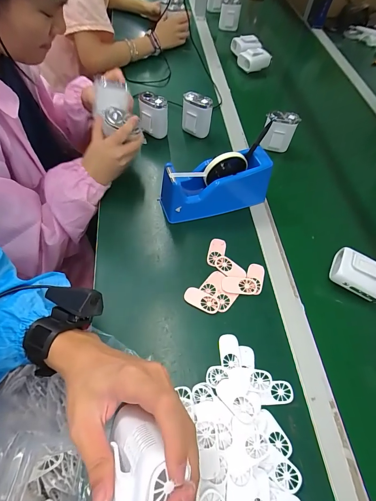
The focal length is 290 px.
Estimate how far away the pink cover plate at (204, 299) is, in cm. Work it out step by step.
Endpoints: (185, 291), (218, 309)
True size ≈ 6.1 cm
Apparent size = √((218 - 185)² + (309 - 291)²) = 38 px
Distance from the camera = focal length × true size / apparent size = 290 × 6.1 / 38 = 46.6 cm
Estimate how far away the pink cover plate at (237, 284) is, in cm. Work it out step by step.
Endpoints: (221, 284), (257, 287)
True size ≈ 6.0 cm
Apparent size = √((257 - 221)² + (287 - 284)²) = 36 px
Distance from the camera = focal length × true size / apparent size = 290 × 6.0 / 36 = 48.3 cm
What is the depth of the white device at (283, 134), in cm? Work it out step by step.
Endpoints: (285, 112), (276, 152)
True size ≈ 9.4 cm
Apparent size = √((285 - 276)² + (152 - 112)²) = 41 px
Distance from the camera = focal length × true size / apparent size = 290 × 9.4 / 41 = 66.5 cm
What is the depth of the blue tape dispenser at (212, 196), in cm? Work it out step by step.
Endpoints: (160, 194), (271, 175)
True size ≈ 21.0 cm
Apparent size = √((271 - 160)² + (194 - 175)²) = 113 px
Distance from the camera = focal length × true size / apparent size = 290 × 21.0 / 113 = 53.9 cm
